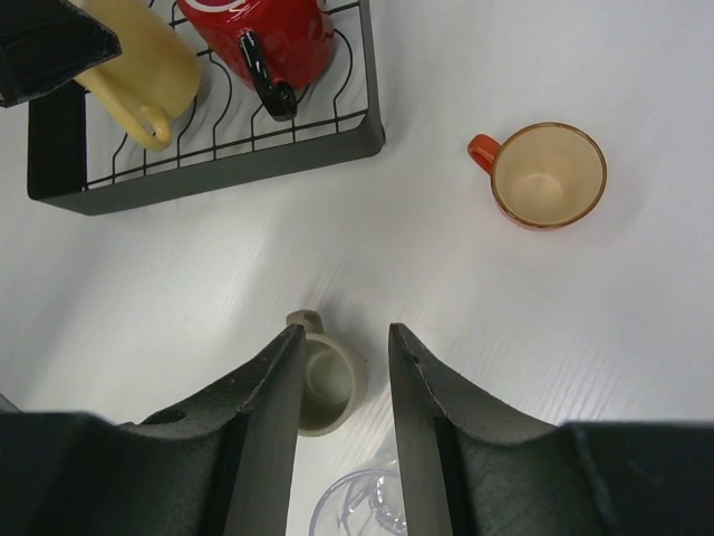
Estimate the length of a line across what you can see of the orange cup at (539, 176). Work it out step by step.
Real size ≈ 6.5 cm
Opposite edges: (490, 186), (605, 165)
Size in pixels = √((605 - 490)² + (186 - 165)²) = 117 px
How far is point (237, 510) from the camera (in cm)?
6.5
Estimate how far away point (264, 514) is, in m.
0.08
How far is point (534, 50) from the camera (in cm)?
32.0
